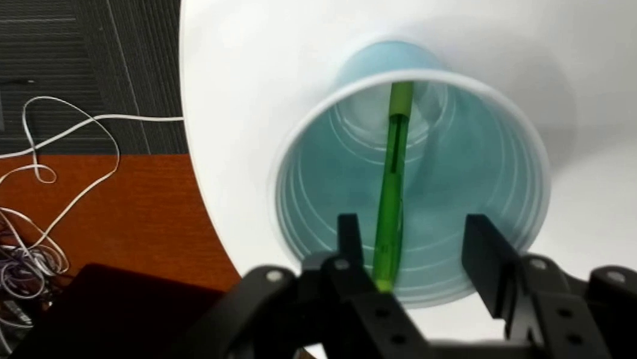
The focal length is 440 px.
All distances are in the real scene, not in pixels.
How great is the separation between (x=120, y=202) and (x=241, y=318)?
114.9 centimetres

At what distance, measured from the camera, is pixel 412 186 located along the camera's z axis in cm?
22.9

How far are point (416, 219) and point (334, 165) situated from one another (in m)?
0.05

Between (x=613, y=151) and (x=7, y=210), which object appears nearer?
(x=613, y=151)

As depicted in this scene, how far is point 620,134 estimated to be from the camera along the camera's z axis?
24.4cm

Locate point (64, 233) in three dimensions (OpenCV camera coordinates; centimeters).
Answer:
(-68.5, 14.6, 121.0)

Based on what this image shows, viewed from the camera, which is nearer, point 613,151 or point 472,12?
point 472,12

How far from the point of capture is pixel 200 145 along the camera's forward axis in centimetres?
26.9

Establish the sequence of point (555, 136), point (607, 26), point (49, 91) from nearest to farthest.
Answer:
point (607, 26), point (555, 136), point (49, 91)

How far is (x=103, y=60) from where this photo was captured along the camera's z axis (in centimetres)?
96.1

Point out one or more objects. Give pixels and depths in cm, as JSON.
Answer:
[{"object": "light blue cup", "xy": [452, 186], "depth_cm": 20.8}]

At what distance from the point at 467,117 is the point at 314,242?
0.323ft

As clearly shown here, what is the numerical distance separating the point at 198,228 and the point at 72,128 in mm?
374

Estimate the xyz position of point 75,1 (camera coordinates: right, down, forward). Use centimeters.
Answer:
(-48.6, -35.5, 91.0)

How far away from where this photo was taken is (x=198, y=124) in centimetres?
26.2

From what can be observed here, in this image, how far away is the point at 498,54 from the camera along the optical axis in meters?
0.23

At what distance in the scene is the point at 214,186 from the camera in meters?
0.28

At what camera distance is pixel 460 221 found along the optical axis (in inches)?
7.68
